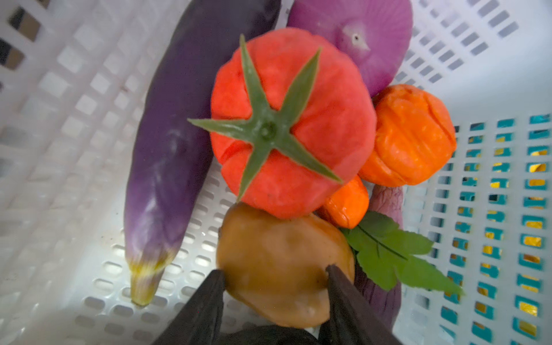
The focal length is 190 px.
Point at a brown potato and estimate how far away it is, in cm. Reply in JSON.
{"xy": [283, 266], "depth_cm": 8.5}
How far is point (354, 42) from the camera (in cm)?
10.1
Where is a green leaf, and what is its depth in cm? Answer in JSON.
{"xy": [394, 250], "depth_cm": 12.2}
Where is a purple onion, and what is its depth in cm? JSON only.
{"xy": [358, 39], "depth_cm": 10.0}
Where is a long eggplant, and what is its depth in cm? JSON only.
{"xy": [178, 143], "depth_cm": 9.8}
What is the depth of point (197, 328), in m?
0.065
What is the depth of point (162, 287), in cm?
12.0
